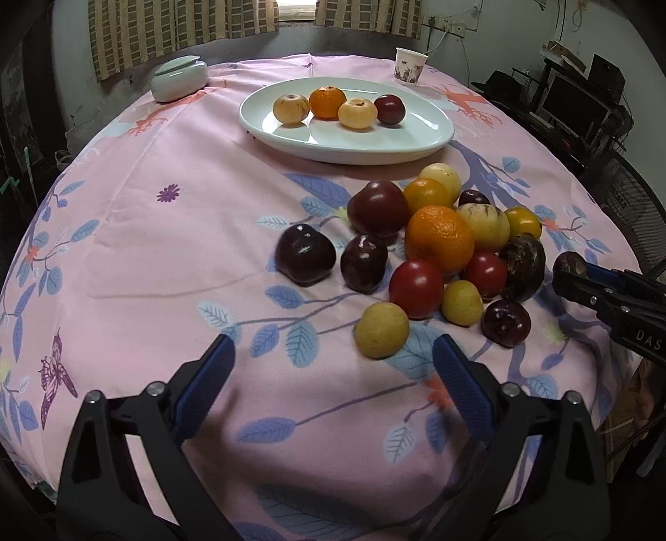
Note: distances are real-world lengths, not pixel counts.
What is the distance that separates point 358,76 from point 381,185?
1.529 ft

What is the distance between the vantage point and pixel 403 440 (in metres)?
0.093

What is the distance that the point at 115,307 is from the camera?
0.425 feet

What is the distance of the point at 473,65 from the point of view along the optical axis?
91.8 cm

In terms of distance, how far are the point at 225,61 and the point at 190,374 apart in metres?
1.299

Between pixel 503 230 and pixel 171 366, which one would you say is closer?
pixel 171 366

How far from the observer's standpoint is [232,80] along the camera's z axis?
1.344ft

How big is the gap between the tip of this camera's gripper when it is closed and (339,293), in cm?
2.5

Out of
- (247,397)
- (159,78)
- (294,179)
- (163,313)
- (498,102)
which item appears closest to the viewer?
(247,397)

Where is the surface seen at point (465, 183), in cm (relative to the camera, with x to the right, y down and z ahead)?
(13.7, -8.3, 23.1)

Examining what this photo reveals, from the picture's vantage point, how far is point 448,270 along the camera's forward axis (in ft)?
0.456

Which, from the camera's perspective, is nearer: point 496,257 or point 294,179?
point 496,257

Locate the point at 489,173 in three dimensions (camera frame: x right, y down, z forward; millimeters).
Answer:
(187, -108, 250)

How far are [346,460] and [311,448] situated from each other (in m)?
0.016

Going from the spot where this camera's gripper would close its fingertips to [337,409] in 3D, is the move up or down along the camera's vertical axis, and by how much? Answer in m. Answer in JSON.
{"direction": "down", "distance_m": 0.036}

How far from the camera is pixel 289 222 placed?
0.593 ft

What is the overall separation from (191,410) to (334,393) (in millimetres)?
71

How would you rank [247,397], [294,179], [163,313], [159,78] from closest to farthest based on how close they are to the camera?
[247,397] → [163,313] → [294,179] → [159,78]

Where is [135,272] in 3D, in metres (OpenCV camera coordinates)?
(-0.145, 0.006, 0.148)

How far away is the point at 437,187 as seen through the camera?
16.8 cm

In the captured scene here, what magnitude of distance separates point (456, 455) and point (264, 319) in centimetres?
12.3

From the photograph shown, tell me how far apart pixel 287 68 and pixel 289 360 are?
0.628 metres

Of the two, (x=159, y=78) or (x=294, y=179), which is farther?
(x=159, y=78)

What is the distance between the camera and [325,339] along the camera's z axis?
133mm

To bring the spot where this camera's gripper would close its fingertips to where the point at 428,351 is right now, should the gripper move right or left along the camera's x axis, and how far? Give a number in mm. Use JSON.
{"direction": "right", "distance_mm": 53}

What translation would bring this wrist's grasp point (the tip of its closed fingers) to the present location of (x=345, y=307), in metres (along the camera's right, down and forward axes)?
(0.008, -0.010, 0.012)

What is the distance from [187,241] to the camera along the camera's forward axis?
166mm
